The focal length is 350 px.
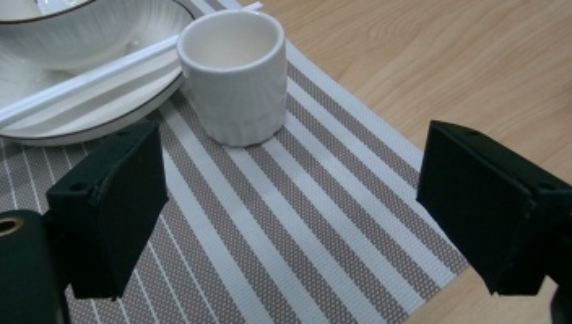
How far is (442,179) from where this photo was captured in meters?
0.10

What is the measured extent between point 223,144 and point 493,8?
11.36 inches

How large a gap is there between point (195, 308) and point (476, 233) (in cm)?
14.4

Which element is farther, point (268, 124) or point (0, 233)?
point (268, 124)

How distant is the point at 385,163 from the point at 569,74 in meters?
0.18

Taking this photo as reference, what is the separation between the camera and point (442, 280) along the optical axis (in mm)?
187

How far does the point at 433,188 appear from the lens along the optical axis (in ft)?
0.34

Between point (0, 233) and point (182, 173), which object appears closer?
point (0, 233)

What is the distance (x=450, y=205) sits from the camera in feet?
0.31

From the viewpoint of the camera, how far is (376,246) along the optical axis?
199 millimetres

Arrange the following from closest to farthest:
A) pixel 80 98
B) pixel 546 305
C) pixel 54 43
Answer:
1. pixel 546 305
2. pixel 54 43
3. pixel 80 98

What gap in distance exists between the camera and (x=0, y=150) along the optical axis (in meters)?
0.25

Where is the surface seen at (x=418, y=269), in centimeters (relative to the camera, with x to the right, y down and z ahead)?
(7.0, 5.7, 19.1)

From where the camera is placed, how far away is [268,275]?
0.624ft

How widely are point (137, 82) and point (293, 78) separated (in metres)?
0.13

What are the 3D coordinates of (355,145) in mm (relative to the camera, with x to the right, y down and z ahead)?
(47, -11, 242)

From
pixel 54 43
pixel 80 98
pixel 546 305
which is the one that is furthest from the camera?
pixel 80 98

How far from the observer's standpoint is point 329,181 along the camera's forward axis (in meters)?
0.23

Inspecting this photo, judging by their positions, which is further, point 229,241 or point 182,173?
point 182,173

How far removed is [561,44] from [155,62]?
34.0 cm

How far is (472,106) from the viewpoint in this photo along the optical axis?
0.856 ft

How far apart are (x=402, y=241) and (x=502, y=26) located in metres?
0.24

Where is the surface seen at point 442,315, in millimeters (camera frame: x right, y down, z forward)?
(77, 75, 177)
